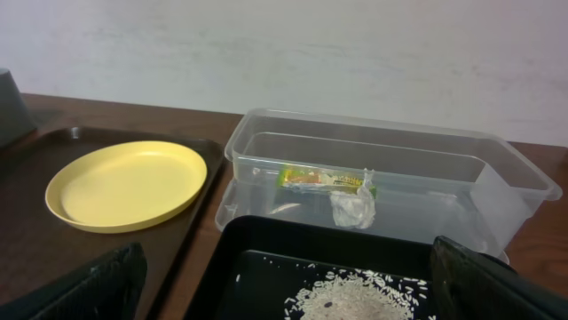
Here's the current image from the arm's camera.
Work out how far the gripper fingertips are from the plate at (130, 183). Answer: 0.346m
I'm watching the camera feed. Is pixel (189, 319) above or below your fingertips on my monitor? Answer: below
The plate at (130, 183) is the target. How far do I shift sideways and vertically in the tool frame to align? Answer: 0.200m to the left; 0.115m down
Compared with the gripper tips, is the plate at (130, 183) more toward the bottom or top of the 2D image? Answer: top
